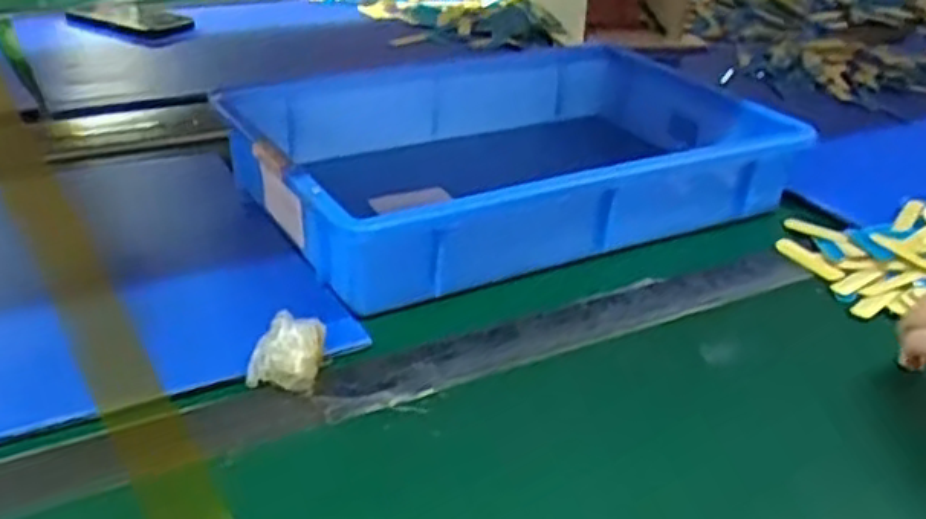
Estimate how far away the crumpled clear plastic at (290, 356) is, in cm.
54.1
